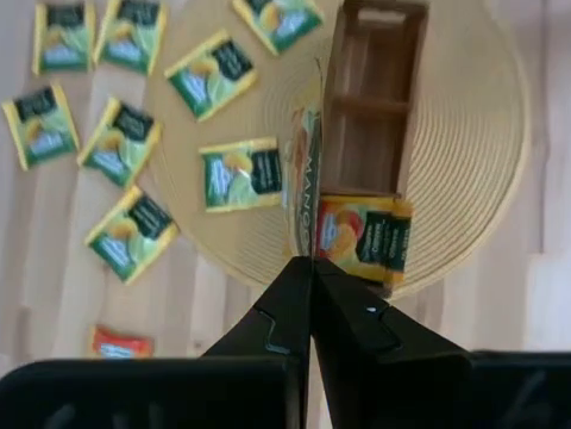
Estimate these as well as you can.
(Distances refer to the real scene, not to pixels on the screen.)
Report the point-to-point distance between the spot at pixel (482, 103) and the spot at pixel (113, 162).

0.362 m

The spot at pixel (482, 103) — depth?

0.367 m

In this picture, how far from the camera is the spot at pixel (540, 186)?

0.360 m

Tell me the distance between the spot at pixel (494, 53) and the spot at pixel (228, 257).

0.322 m

